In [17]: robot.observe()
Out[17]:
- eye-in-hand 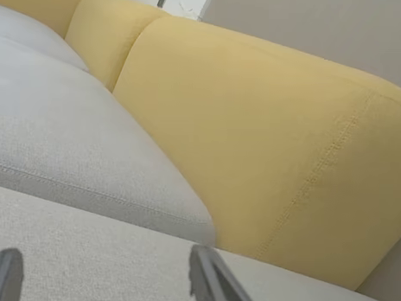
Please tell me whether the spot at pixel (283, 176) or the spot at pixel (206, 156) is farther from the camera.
Comparing the spot at pixel (283, 176) with the spot at pixel (206, 156), the object at greater depth is the spot at pixel (206, 156).

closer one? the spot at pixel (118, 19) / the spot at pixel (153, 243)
Comparing the spot at pixel (118, 19) and the spot at pixel (153, 243), the smaller distance from the camera belongs to the spot at pixel (153, 243).

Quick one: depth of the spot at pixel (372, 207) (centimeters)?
The depth of the spot at pixel (372, 207) is 82.2 cm.

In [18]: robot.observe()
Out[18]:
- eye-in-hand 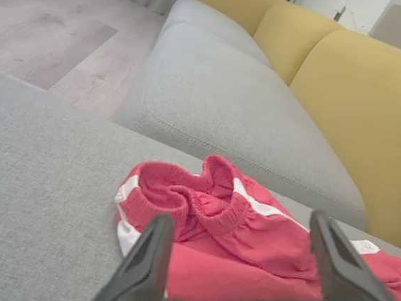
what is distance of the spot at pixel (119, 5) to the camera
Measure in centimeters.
Along the camera's viewing axis, the spot at pixel (119, 5) is 303.5 cm out.

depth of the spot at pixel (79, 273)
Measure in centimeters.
The distance from the camera to the spot at pixel (79, 273) is 22.2 cm.

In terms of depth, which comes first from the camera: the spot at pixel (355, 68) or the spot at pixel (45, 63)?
Of the spot at pixel (355, 68) and the spot at pixel (45, 63), the lower depth value goes to the spot at pixel (355, 68).

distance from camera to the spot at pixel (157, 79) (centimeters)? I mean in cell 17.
The spot at pixel (157, 79) sits 136.3 cm from the camera.

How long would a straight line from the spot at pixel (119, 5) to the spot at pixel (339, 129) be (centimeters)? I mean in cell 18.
A straight line from the spot at pixel (119, 5) to the spot at pixel (339, 129) would be 251.1 cm long.

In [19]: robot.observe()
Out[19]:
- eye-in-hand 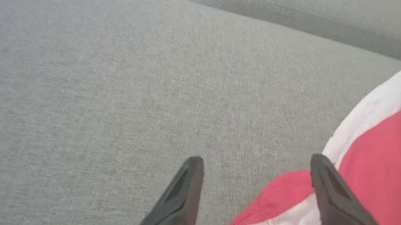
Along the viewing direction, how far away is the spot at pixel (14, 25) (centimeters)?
Seen from the camera, the spot at pixel (14, 25) lies at a depth of 25.6 cm.

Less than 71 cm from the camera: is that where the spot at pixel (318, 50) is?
yes

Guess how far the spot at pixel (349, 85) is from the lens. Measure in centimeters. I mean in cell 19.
The distance between the lens and the spot at pixel (349, 85) is 25.7 cm.

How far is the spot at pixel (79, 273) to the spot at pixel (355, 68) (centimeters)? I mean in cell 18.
The vector from the spot at pixel (79, 273) to the spot at pixel (355, 68) has a length of 114.9 cm.

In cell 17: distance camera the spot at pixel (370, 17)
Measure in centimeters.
From where the picture was taken, the spot at pixel (370, 17) is about 122.4 cm away.

